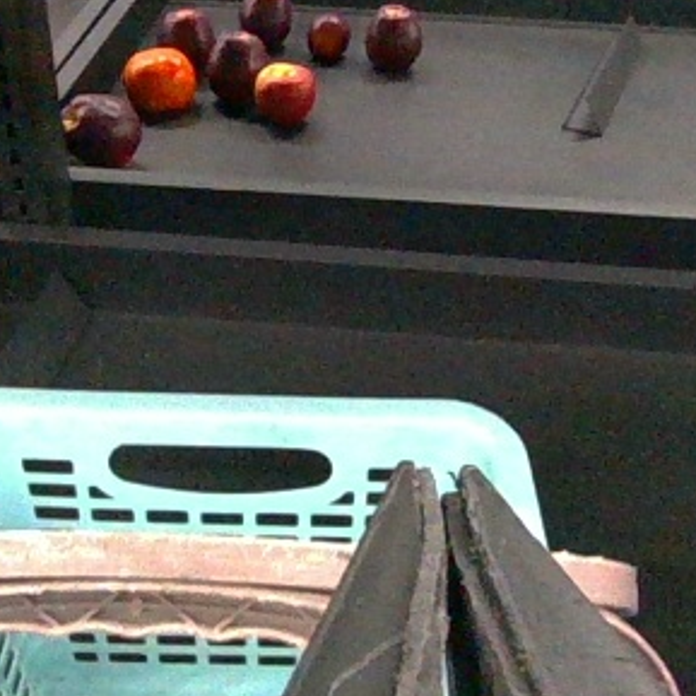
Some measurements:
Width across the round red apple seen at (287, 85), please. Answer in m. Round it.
around 0.07 m
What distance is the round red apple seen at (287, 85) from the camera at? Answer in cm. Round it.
around 116 cm
